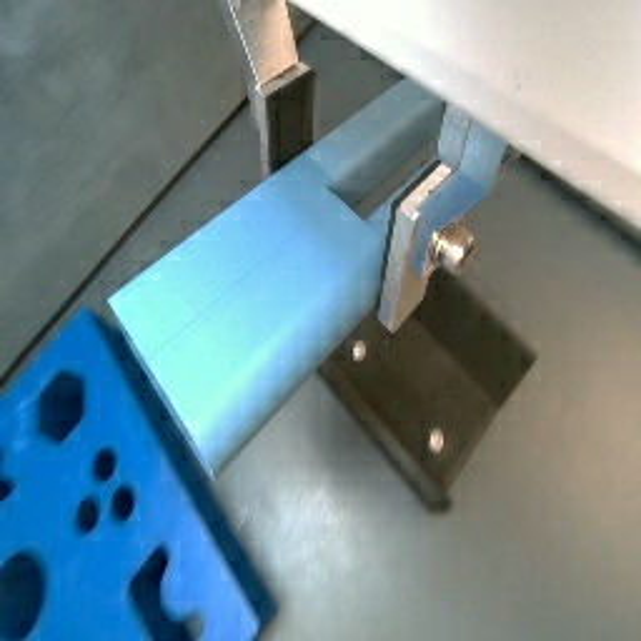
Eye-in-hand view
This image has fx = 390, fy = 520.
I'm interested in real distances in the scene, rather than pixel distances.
The spot at (241,346) and the spot at (391,121) are 0.11 m apart.
The distance from the camera to the spot at (391,121) is 0.17 m.
The z-distance from the camera to the spot at (241,346) is 0.11 m.
Along the optical axis, the spot at (279,579) is offset behind the spot at (271,78) by 0.15 m.
For the spot at (354,249) versus the spot at (434,349), closer to the camera is the spot at (354,249).
The spot at (279,579) lies at a distance from the spot at (434,349) of about 0.17 m.
